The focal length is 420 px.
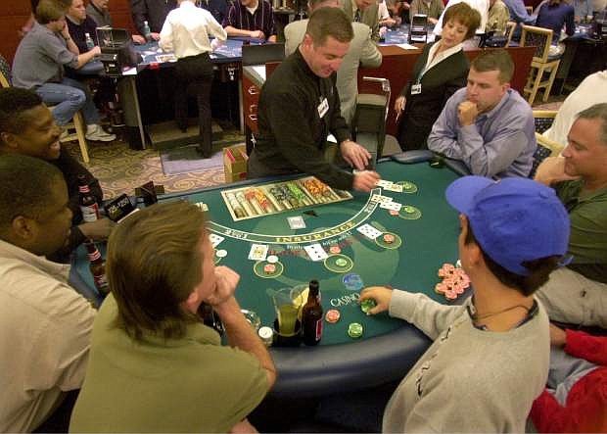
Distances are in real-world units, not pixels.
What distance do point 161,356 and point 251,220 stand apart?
3.63 ft

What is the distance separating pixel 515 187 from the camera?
1065mm

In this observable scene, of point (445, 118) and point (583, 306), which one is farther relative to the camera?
point (445, 118)

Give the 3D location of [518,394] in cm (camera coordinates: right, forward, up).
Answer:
(53, 103, -44)

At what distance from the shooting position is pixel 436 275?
184 cm

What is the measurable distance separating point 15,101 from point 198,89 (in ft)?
8.42

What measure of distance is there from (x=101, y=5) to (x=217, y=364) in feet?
17.7

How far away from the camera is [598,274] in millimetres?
1933

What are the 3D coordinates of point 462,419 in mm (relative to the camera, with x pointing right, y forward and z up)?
(385, 1010, -490)

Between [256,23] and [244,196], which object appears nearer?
[244,196]

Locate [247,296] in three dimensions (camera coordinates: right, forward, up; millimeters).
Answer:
(-226, 1679, -319)

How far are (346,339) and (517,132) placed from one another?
67.8 inches

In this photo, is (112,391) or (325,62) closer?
(112,391)

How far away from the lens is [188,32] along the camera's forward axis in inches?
162

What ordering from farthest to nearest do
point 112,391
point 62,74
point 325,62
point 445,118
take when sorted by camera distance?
point 62,74 > point 445,118 > point 325,62 > point 112,391

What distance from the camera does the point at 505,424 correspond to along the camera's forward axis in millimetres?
1041

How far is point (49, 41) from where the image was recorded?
3.86m

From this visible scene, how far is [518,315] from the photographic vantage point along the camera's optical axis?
1.08m

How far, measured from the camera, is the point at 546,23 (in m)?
6.45

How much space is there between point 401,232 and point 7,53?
6244 mm

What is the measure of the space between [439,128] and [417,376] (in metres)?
1.96

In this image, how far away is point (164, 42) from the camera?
14.3ft

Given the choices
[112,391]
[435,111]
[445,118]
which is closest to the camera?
[112,391]
